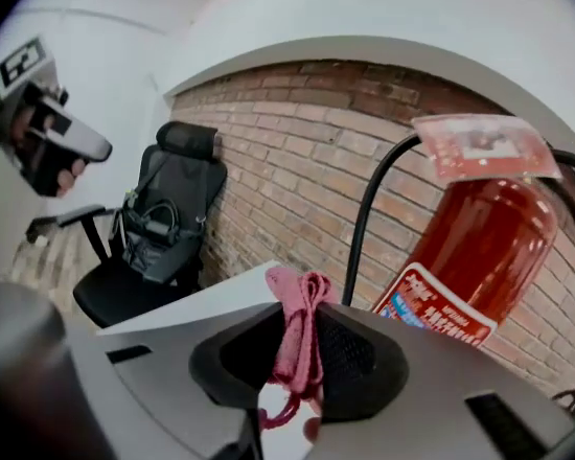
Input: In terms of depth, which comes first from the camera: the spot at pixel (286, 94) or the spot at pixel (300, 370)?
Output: spot at pixel (300, 370)
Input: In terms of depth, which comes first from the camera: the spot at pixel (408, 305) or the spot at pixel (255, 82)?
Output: spot at pixel (408, 305)
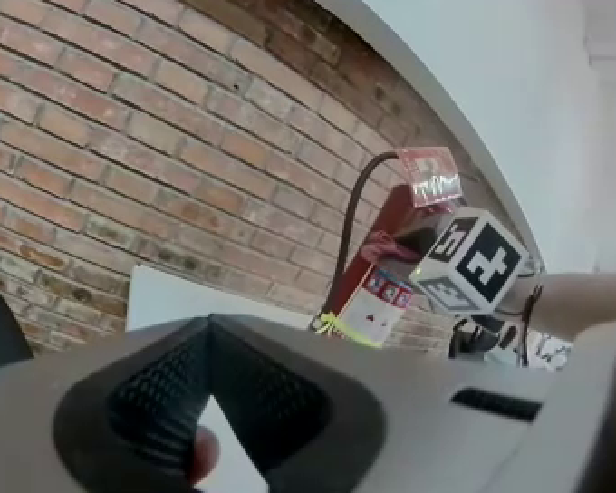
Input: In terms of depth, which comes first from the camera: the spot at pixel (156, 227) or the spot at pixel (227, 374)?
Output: spot at pixel (227, 374)
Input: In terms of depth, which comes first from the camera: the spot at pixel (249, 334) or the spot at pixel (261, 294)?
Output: spot at pixel (249, 334)
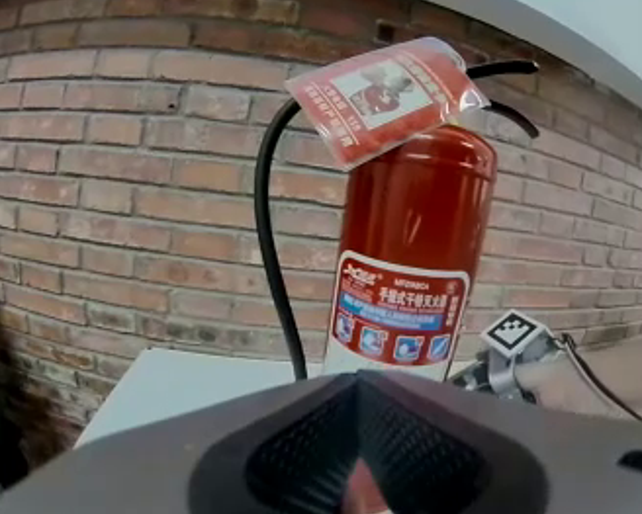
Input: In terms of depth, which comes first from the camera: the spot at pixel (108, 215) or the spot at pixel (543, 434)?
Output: spot at pixel (543, 434)
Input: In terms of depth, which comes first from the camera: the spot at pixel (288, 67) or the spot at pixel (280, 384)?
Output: spot at pixel (288, 67)
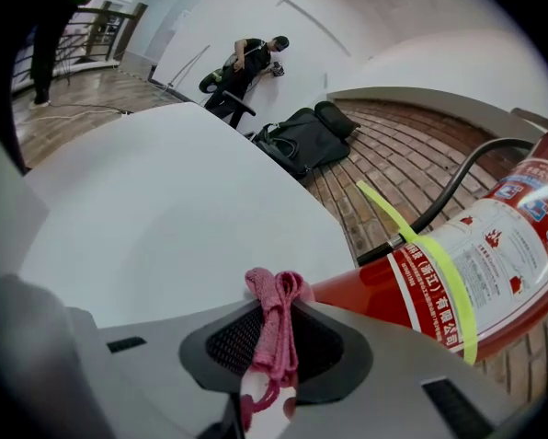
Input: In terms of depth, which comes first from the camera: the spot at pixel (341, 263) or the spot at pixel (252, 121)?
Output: spot at pixel (341, 263)
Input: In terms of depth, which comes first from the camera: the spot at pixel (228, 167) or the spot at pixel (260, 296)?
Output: spot at pixel (260, 296)
